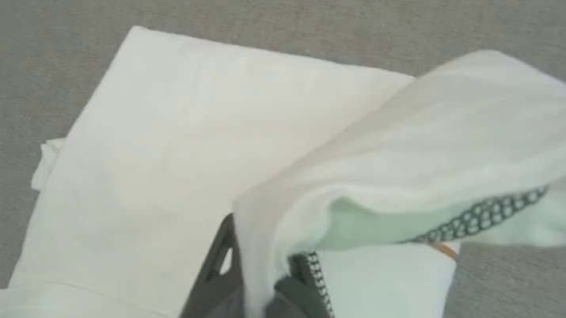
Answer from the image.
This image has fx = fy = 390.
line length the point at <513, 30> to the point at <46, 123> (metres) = 0.279
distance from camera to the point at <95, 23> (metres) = 0.263
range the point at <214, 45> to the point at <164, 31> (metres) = 0.039
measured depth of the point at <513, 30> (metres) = 0.227
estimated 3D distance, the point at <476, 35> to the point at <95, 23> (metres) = 0.237
